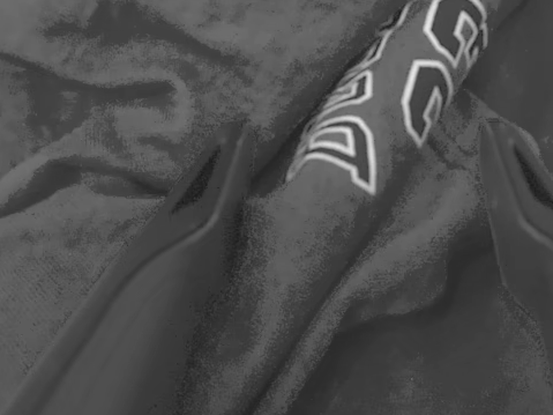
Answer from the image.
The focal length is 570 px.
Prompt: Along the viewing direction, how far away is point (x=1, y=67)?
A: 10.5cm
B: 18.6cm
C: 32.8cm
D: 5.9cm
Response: A

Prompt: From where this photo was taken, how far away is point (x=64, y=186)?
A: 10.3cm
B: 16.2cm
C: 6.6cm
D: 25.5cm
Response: A

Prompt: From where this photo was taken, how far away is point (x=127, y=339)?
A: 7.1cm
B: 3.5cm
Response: A

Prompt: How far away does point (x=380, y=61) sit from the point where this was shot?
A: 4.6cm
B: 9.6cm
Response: B

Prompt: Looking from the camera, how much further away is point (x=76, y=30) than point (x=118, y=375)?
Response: 3.2cm

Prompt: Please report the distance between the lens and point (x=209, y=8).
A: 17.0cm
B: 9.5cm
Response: B

